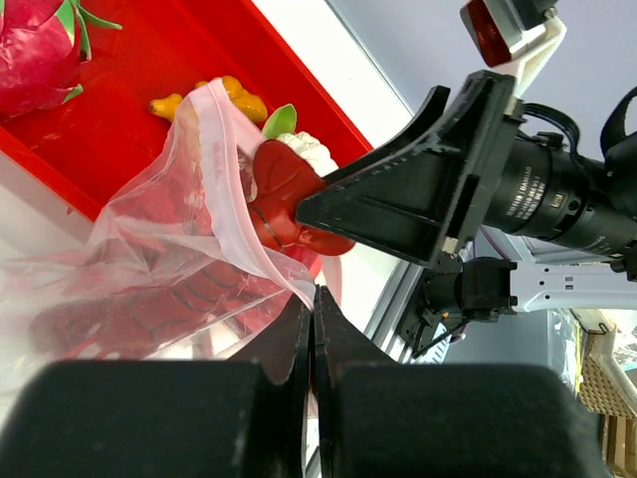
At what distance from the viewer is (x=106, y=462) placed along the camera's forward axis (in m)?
0.03

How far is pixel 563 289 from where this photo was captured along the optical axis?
0.47 meters

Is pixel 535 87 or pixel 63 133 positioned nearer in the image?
pixel 63 133

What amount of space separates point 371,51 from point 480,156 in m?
0.55

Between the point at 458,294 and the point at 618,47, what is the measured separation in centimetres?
40.2

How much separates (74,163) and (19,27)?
0.12 meters

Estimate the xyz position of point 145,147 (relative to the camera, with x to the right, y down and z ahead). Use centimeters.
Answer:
(-18.3, -10.0, 40.6)

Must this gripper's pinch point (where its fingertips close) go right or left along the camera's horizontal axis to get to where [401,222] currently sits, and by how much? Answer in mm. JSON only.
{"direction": "right", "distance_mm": 46}

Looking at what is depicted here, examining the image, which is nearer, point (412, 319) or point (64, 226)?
point (64, 226)

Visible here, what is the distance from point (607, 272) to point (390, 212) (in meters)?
0.39

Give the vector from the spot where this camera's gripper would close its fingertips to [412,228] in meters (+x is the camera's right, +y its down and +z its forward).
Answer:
(0.051, -0.027, 0.058)

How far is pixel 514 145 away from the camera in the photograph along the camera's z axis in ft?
0.71

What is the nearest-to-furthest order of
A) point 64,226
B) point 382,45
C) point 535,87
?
point 64,226 → point 535,87 → point 382,45

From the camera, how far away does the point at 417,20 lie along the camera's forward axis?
0.63 m

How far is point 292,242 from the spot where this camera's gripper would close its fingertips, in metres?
0.08

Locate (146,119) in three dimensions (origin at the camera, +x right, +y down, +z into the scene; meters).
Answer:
(-0.184, -0.131, 0.410)

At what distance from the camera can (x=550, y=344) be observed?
0.85m

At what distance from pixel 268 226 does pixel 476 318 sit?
0.42 metres

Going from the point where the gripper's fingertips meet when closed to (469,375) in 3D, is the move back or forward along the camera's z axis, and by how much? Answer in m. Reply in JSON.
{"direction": "back", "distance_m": 0.116}

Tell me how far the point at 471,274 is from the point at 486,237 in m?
0.26

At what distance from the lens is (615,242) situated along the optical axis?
225 mm

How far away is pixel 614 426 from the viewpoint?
244.7cm

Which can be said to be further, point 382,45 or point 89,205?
point 382,45

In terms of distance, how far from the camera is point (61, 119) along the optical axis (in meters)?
0.36

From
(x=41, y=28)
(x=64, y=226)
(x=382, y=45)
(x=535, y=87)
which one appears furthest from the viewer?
(x=382, y=45)

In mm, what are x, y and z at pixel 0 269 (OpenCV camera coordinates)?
(-266, 22, 320)

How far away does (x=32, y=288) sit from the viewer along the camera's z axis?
1.066ft
